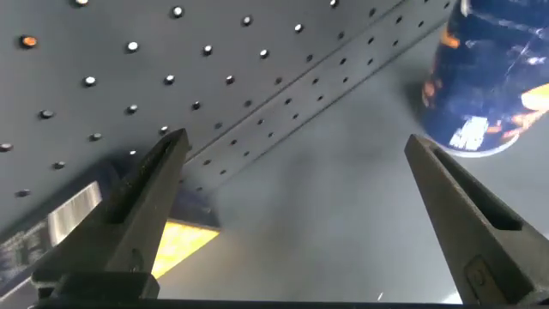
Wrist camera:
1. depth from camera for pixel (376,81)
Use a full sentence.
From the viewpoint of this photo, pixel (376,81) is 24.3 centimetres away.
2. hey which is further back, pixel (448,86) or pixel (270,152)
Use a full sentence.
In this photo, of pixel (448,86) and pixel (270,152), the more distant one is pixel (270,152).
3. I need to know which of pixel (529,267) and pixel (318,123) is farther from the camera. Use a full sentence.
Checking pixel (529,267) against pixel (318,123), the farther from the camera turns out to be pixel (318,123).
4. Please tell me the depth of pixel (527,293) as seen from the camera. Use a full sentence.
From the lens, pixel (527,293) is about 6.4 centimetres away.
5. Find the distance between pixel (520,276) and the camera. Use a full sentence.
From the lens, pixel (520,276) is about 6.7 centimetres away.
